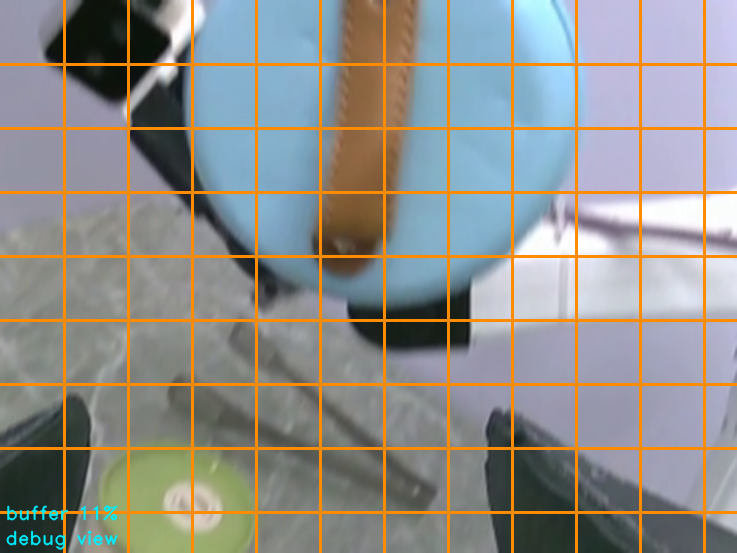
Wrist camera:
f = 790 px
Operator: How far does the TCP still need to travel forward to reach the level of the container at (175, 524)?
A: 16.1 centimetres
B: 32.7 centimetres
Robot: A
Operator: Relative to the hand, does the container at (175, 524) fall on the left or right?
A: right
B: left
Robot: B
